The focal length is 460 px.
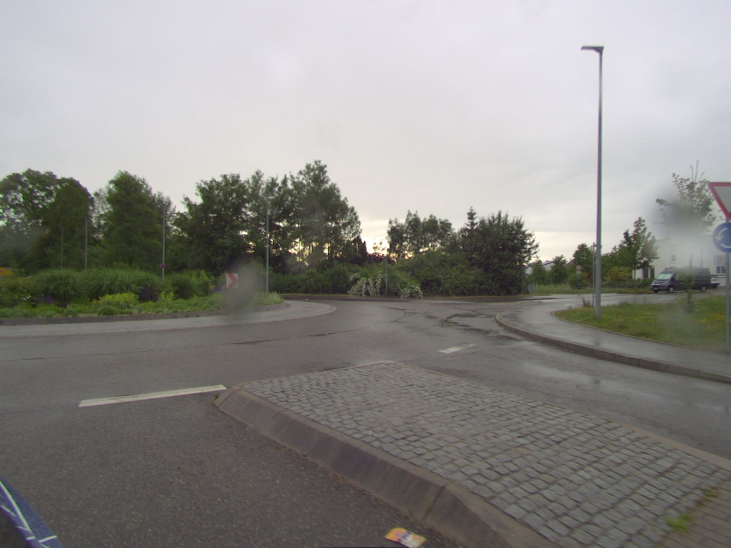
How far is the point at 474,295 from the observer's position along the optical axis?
39.9 metres

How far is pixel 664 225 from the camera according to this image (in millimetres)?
16385

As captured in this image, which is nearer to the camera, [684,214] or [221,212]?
[684,214]

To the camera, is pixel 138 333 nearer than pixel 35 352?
No

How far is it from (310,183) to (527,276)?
72.1 feet

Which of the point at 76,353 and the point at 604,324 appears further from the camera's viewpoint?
the point at 604,324

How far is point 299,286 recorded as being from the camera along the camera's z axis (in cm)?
3695

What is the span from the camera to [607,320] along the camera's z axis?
1321 cm

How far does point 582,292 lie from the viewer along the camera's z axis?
50295 mm

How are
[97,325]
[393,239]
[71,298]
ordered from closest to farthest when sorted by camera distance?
[97,325], [71,298], [393,239]

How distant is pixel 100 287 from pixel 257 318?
5668mm

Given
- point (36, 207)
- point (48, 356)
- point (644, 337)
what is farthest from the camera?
point (36, 207)

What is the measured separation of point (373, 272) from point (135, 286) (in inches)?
1009

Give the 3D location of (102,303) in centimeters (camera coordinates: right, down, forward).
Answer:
(-817, 90, 1428)

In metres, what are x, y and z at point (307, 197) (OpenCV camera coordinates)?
(-5.30, -6.88, 41.99)

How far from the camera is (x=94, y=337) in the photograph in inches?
409

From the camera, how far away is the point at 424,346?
9.78 meters

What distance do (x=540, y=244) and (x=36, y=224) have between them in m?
80.8

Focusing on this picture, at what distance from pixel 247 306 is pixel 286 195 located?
2858 centimetres

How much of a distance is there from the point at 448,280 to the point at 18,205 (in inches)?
3045

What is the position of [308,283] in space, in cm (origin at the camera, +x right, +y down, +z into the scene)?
(-458, 77, 3651)

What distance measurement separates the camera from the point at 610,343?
393 inches

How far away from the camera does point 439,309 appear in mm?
24045
